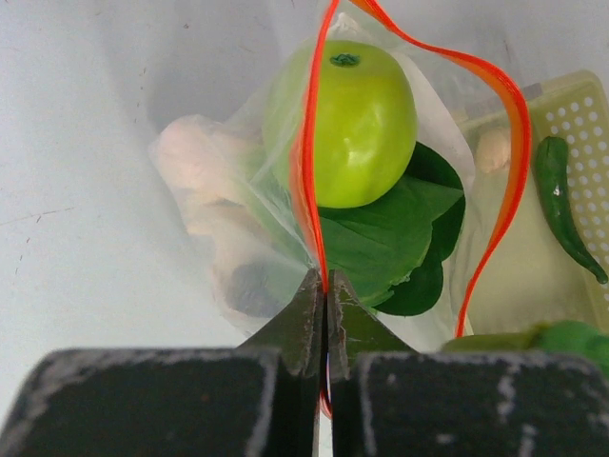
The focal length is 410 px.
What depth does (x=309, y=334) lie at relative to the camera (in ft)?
0.293

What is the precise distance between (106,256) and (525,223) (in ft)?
1.384

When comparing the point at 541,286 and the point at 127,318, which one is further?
the point at 541,286

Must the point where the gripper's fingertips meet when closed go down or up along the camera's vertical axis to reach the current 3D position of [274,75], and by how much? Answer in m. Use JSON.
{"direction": "up", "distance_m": 0.165}

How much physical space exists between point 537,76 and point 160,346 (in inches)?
19.06

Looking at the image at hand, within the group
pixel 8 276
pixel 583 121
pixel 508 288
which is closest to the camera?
pixel 8 276

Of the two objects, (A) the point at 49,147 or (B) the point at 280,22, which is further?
(B) the point at 280,22

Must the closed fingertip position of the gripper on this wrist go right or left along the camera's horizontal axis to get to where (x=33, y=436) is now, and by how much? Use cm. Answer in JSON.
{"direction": "left", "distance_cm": 2.9}

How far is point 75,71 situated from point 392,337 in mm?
390

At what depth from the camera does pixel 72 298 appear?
0.364 metres

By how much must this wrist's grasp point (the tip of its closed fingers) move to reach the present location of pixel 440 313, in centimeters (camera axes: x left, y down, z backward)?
(-13.2, 6.9, -26.6)

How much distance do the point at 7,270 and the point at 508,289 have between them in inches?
18.74

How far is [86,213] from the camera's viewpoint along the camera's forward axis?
1.206 feet

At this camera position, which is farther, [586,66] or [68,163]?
[586,66]

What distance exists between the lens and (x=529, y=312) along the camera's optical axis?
43.2 cm

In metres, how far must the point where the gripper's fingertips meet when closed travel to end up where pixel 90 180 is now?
0.300

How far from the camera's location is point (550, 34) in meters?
0.447

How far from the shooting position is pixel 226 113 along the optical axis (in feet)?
1.275

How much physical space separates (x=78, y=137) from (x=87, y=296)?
0.454 feet

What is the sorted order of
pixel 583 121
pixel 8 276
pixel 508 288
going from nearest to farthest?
pixel 8 276 → pixel 583 121 → pixel 508 288

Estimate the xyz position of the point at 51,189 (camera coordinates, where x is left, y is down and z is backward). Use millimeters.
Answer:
(215, -33, -364)

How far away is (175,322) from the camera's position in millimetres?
377

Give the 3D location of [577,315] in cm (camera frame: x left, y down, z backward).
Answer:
(-31.0, 9.9, -44.1)

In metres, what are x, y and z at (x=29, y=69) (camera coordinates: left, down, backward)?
(0.233, -0.135, -0.363)

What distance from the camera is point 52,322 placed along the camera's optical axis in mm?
361

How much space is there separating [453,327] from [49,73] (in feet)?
1.464

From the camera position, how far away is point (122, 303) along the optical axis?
0.370 metres
